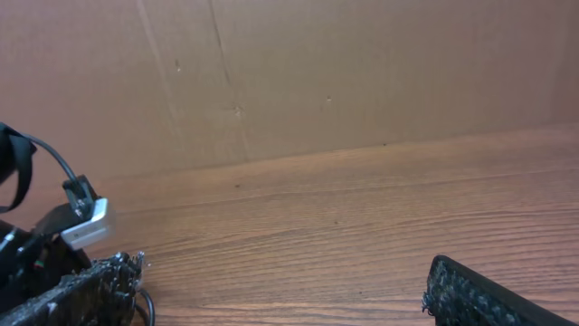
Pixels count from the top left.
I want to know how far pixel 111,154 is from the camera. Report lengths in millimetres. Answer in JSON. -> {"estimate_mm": 691}
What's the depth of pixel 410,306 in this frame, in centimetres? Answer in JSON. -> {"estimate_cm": 27.3}
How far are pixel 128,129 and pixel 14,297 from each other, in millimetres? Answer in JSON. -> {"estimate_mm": 469}
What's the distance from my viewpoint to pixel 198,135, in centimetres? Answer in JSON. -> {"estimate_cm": 64.7}
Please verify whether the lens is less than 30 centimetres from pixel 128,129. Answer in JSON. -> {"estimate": false}
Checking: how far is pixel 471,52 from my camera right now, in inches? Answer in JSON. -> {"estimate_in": 20.5}
